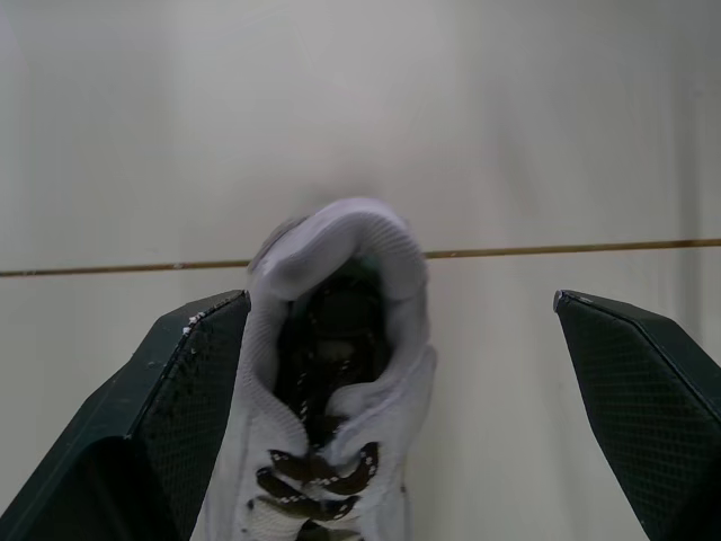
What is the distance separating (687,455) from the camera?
62 millimetres

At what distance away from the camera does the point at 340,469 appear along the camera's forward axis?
10.9cm

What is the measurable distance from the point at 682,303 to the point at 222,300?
7.42 inches

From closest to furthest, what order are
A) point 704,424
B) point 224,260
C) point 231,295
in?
point 704,424 → point 231,295 → point 224,260

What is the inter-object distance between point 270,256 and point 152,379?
6.2 cm

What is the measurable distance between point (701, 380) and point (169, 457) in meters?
0.077

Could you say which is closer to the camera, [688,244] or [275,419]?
[275,419]

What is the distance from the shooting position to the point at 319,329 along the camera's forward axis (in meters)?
0.128

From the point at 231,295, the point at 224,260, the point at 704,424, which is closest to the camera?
the point at 704,424

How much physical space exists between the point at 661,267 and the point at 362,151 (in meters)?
0.135

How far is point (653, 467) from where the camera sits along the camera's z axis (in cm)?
6.9

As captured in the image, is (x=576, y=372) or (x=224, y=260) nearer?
(x=576, y=372)

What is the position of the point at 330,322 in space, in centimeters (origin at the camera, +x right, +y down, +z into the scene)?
(-0.9, 1.6, 12.9)

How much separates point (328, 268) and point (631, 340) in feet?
0.228

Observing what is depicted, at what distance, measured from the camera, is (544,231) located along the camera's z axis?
0.607 ft

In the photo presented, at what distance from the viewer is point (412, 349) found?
117mm

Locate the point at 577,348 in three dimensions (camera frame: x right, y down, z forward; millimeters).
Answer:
(46, 18, 96)

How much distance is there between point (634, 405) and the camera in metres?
0.073

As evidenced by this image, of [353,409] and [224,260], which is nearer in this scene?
[353,409]

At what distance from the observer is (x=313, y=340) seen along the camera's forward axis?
0.128 m

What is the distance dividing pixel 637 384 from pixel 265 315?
84 millimetres

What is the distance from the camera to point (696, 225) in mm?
186

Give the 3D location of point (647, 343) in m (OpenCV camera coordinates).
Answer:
(0.046, 0.012, 0.072)
